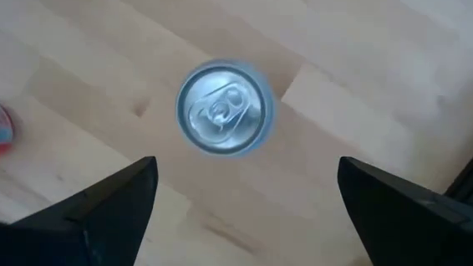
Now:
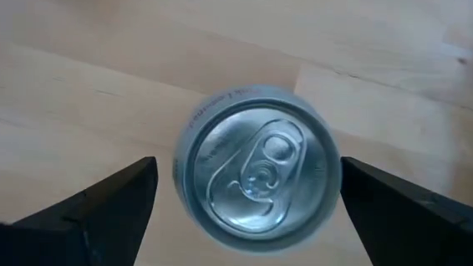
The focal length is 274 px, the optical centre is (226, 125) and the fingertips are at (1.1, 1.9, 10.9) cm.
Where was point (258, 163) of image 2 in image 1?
[221, 102]
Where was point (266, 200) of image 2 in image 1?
[220, 125]
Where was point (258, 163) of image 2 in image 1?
[221, 102]
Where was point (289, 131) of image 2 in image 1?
[243, 89]
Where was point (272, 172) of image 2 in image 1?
[226, 109]
